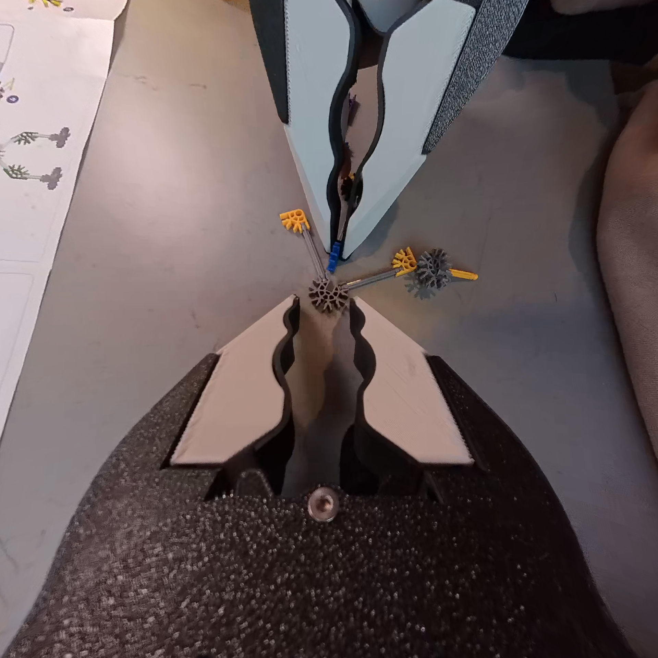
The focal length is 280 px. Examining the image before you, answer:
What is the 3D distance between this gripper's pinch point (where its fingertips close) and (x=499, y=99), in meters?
0.21

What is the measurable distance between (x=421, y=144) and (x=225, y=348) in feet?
0.37

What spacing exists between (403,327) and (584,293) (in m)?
0.12

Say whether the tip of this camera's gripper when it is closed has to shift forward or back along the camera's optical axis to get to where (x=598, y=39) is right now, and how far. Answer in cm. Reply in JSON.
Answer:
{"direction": "forward", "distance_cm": 6.2}

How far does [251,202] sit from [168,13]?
0.575 ft

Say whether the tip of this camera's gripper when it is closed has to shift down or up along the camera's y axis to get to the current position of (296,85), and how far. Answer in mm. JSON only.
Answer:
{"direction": "up", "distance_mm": 82}

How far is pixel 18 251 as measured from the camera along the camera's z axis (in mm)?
153

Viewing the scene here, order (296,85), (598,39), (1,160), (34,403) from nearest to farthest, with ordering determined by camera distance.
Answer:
1. (296,85)
2. (34,403)
3. (1,160)
4. (598,39)

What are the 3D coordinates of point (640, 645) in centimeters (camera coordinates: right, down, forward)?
(14.2, 14.5, 12.6)

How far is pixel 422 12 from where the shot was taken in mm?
90

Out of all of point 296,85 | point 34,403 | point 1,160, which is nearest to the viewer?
point 296,85

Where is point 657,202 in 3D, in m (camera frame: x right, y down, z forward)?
(0.174, -0.067, 0.146)

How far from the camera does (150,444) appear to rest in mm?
66

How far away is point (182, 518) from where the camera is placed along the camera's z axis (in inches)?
1.97

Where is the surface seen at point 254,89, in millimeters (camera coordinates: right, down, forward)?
(-52, -169, 195)

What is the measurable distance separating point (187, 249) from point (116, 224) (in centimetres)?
4.5

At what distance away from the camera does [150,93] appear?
0.614 ft

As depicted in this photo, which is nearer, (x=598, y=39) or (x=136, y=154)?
(x=136, y=154)

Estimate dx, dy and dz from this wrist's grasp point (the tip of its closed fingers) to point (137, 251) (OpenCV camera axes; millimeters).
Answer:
(-110, -30, 6)

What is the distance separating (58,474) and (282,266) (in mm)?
148

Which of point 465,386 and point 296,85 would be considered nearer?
point 465,386

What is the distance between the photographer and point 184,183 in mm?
172

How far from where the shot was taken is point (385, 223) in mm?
175

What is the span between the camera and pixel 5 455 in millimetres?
128

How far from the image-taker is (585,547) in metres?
0.14

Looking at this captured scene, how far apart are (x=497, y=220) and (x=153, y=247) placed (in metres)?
0.21

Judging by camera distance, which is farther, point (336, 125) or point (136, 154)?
point (136, 154)
